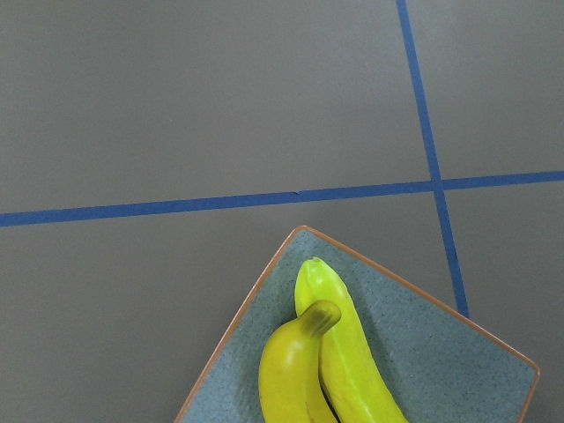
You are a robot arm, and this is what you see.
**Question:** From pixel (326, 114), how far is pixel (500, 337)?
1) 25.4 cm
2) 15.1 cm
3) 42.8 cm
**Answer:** 1

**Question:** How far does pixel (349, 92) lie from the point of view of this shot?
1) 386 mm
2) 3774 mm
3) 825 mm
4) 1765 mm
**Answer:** 1

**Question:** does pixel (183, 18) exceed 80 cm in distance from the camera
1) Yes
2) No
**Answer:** 2

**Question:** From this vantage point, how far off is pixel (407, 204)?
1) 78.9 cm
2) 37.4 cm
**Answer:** 2

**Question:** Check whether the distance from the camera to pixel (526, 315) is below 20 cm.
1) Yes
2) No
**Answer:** 2

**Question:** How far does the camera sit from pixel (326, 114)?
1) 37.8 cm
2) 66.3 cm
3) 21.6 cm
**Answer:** 1

